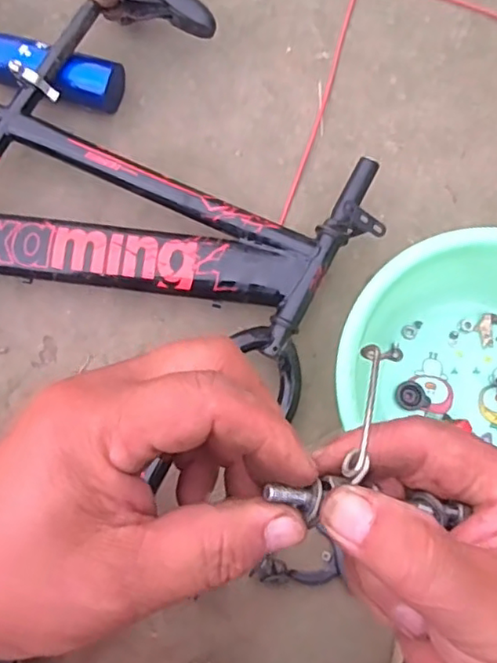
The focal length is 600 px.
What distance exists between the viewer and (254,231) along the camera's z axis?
73.2 cm

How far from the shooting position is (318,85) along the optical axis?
0.849 metres

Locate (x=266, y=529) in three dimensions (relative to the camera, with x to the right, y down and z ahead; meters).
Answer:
(0.005, 0.062, 0.195)

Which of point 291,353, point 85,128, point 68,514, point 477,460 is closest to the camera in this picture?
point 68,514

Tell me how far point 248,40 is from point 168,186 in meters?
0.304

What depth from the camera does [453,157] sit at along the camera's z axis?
2.747 ft

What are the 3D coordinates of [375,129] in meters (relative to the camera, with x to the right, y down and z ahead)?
(0.179, -0.287, 0.840)

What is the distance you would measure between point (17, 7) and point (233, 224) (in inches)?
19.35

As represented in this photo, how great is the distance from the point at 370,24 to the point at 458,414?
572 millimetres

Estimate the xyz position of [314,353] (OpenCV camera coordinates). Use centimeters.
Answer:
(8.3, 2.6, 77.1)

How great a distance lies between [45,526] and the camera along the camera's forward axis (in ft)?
0.572

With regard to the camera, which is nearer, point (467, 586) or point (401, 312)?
point (467, 586)

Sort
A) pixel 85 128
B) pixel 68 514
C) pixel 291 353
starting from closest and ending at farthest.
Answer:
1. pixel 68 514
2. pixel 291 353
3. pixel 85 128

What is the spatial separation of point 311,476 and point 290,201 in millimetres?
657

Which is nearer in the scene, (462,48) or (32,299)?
(32,299)

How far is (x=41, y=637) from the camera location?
0.180m

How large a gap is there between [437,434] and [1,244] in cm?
63.2

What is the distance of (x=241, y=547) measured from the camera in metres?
0.192

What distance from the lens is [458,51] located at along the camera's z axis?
86.5 centimetres

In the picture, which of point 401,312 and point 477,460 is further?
point 401,312

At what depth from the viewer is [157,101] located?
84.2 centimetres

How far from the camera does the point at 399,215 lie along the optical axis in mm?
817

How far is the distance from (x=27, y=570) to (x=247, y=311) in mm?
597
